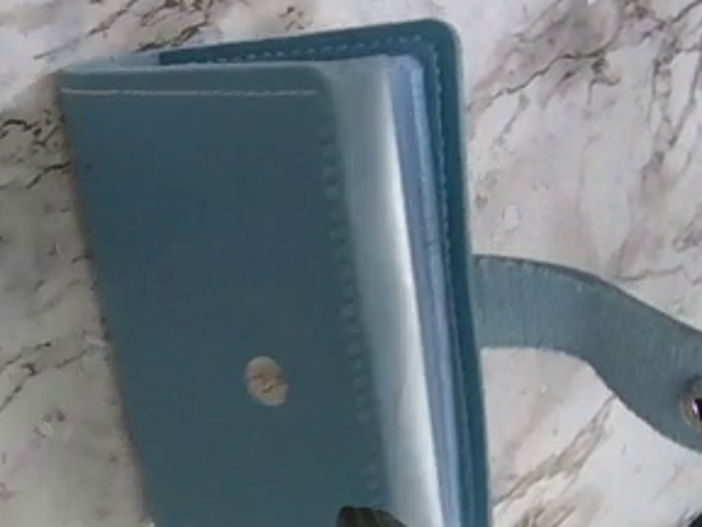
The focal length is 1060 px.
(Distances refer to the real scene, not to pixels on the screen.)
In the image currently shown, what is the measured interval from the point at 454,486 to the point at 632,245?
20.0 cm

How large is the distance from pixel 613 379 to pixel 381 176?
53 millimetres

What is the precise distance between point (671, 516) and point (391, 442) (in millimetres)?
272

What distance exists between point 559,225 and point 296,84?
177 millimetres

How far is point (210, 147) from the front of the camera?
17.4cm

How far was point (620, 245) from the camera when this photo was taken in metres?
0.35

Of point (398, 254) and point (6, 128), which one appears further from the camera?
point (6, 128)

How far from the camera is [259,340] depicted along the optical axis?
18.0 centimetres

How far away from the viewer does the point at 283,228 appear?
168 millimetres

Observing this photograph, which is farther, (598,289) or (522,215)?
(522,215)

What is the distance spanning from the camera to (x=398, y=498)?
167 millimetres

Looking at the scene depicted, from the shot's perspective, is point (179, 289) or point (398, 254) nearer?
point (398, 254)

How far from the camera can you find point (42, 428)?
210mm

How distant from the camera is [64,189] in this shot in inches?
8.15

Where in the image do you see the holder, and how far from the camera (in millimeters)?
(254, 337), 181 millimeters

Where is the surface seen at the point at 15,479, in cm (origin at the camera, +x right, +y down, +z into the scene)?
(-6.9, 4.4, 20.7)

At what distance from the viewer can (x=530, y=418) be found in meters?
0.33

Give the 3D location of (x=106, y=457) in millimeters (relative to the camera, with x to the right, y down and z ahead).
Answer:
(-53, 42, 222)
